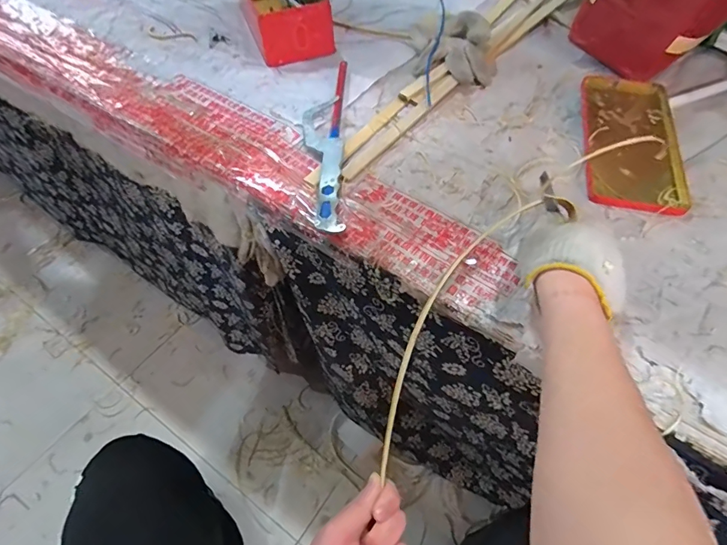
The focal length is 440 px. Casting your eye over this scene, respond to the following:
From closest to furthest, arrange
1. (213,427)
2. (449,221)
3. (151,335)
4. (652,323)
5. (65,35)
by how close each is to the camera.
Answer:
(652,323), (449,221), (65,35), (213,427), (151,335)

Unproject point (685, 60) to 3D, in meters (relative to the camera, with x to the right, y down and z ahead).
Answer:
(0.525, -0.345, 0.715)

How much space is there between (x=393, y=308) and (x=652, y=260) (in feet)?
0.911

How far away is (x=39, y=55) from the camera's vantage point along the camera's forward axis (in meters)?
0.655

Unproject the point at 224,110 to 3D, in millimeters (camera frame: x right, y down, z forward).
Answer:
(-188, -219, 592)

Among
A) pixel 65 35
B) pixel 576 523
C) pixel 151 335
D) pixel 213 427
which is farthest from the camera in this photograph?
pixel 151 335

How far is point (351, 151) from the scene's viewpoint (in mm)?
555

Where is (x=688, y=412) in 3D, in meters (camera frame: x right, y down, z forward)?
(0.270, 0.116, 0.364)

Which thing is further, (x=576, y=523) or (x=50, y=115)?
(x=50, y=115)

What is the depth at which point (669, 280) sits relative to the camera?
1.465 ft

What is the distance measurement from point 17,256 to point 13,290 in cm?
12.2

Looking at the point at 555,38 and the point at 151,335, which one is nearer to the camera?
the point at 555,38

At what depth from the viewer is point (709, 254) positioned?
46.5 cm

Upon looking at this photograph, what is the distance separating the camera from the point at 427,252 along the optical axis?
18.31 inches

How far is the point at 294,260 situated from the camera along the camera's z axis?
0.573 m

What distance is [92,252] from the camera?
1.321 meters

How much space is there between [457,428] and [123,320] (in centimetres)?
98.6

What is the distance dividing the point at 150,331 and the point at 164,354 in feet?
0.295

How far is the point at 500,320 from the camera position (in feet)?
1.362

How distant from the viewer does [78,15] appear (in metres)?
0.761

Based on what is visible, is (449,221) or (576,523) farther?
(449,221)

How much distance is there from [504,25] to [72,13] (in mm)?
751

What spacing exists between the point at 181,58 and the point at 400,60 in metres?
0.340
